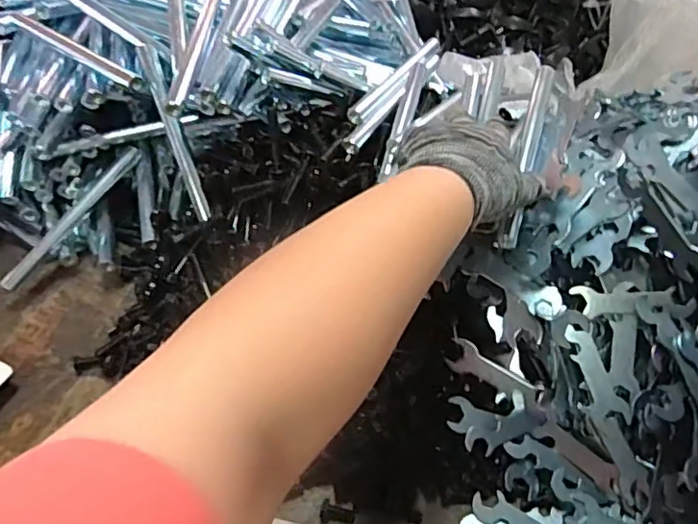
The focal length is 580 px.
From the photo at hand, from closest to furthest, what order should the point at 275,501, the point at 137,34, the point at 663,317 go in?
the point at 275,501 → the point at 663,317 → the point at 137,34

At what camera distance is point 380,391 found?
46.4 centimetres

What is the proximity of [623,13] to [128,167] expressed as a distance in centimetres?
57.1

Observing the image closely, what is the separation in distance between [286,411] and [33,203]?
0.519 metres

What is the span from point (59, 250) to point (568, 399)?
485 mm

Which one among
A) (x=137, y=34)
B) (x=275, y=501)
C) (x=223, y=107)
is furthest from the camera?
(x=137, y=34)

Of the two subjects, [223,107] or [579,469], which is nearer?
[579,469]

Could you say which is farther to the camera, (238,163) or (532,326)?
(238,163)

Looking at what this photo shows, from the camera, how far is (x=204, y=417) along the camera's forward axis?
19.4cm

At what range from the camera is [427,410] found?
461 mm

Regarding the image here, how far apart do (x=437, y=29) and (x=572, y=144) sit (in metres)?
0.414

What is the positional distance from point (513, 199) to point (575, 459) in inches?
9.10

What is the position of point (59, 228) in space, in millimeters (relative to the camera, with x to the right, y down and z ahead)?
(-271, -33, 607)

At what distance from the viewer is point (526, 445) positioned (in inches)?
17.68

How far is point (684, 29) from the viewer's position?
0.523 metres

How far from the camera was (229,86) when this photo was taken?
20.87 inches

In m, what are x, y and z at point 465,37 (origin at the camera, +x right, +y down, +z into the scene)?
(0.162, -0.307, 0.770)

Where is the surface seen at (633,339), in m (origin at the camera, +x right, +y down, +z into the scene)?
(0.223, 0.061, 0.427)

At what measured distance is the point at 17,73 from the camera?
2.127 ft

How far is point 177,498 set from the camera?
0.181m

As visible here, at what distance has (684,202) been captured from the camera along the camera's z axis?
40.3 centimetres

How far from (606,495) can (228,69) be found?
483 millimetres

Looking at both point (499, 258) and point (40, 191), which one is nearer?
point (499, 258)
